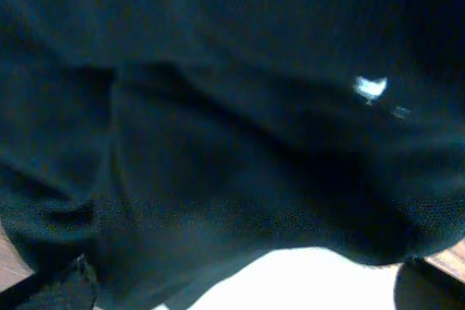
* **required lateral move for the black fabric at column 136, row 72:** left
* **axial distance tip to the black fabric at column 136, row 72:** 2.4 cm
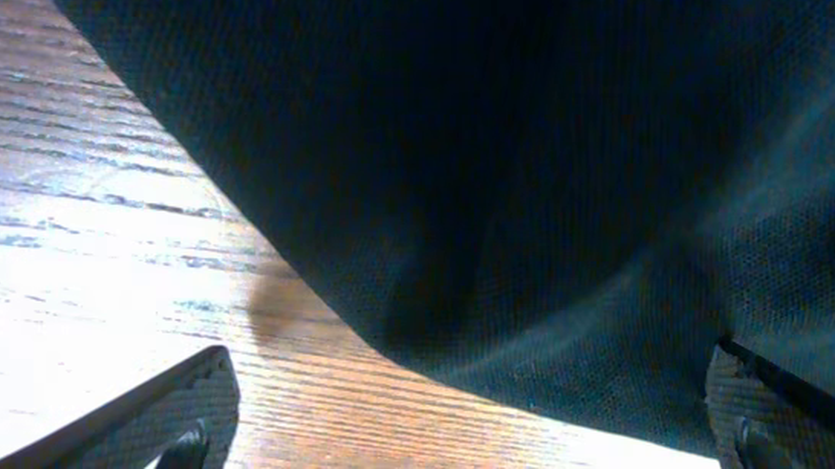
* **required lateral move for the black fabric at column 577, row 135:** right
* **axial distance tip to the black fabric at column 577, row 135:** 0.9 cm
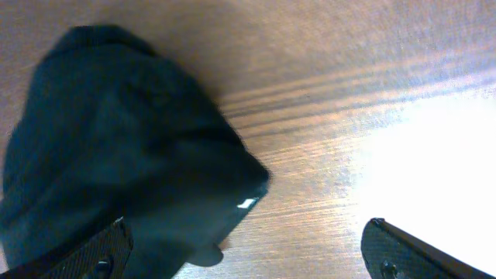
* **required lateral move for the black fabric at column 126, row 149:** left
* **axial distance tip to the black fabric at column 126, row 149:** 6.1 cm
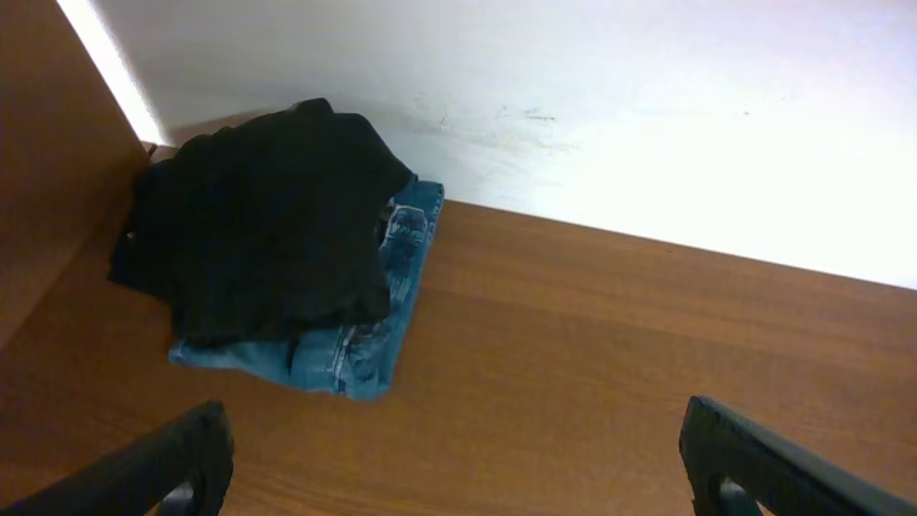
* **required lateral move for the black garment at column 247, row 244:** left
* **axial distance tip to the cloth at column 335, row 360:** 29.8 cm
